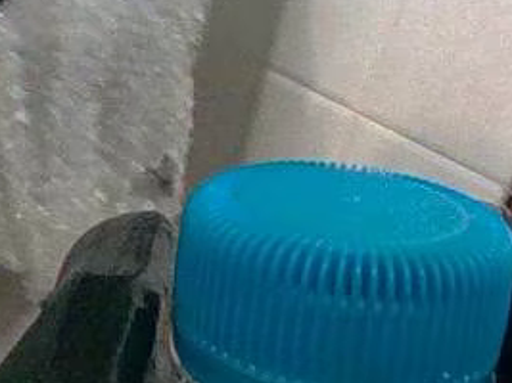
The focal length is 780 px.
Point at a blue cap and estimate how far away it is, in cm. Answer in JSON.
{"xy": [344, 293], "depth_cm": 6.0}
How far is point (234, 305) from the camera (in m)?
0.06
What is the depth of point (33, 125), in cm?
29.5
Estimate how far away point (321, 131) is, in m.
0.82
